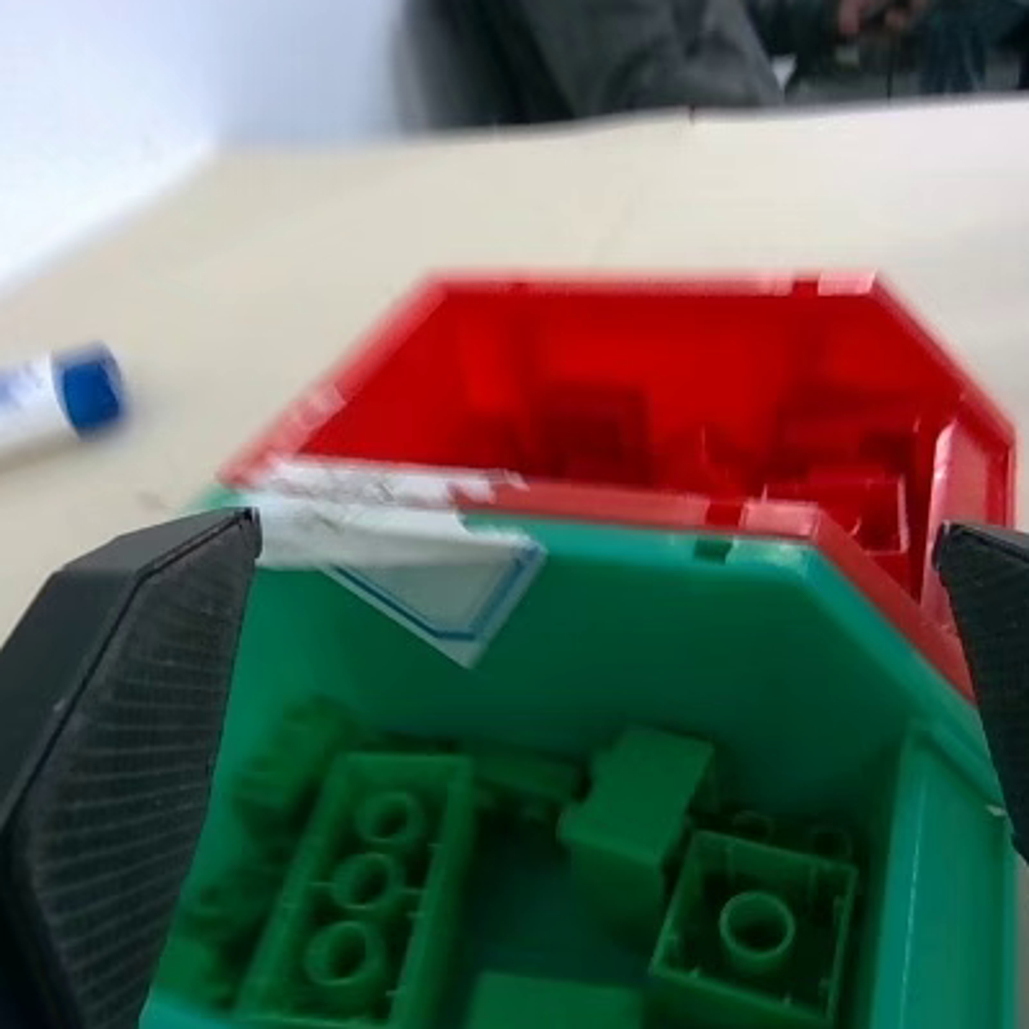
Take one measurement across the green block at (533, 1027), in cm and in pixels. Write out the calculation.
Physical size ~ 3.2 cm
Edges: (464, 1027), (641, 1027)
Size in the image = 641 - 464 = 177 px
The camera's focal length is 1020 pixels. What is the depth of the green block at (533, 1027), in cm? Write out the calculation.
Depth = focal length * physical size / size in the image = 1020 * 3.2 / 177 = 18.4 cm
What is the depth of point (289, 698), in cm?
23.1
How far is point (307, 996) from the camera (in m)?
0.18
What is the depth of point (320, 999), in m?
0.18
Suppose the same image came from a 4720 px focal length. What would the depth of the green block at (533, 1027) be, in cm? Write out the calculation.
Depth = focal length * physical size / size in the image = 4720 * 3.2 / 177 = 85.3 cm
